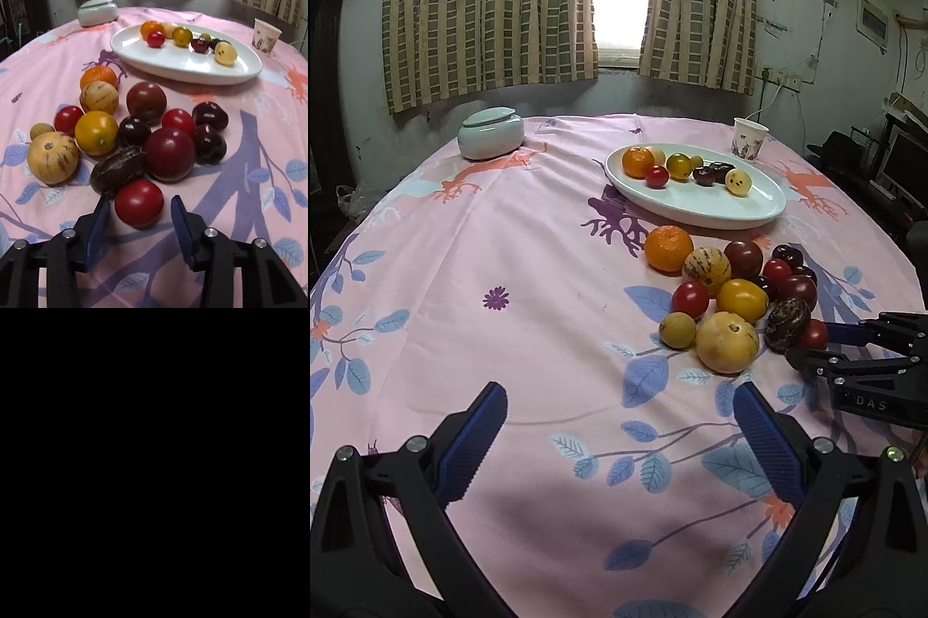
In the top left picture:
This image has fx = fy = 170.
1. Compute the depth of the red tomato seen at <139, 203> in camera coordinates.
0.102 metres.
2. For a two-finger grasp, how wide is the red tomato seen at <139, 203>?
0.032 metres.
